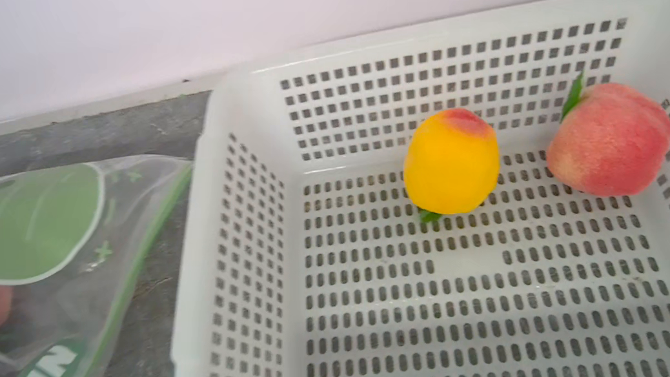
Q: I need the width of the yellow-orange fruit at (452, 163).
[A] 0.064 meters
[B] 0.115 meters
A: [A]
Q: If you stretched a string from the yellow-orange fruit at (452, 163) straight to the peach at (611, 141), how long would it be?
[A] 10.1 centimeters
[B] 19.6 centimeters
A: [A]
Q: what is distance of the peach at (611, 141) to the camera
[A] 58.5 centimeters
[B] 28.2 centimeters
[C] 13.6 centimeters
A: [B]
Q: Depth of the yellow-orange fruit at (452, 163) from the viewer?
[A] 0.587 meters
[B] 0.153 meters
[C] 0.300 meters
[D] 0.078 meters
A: [C]
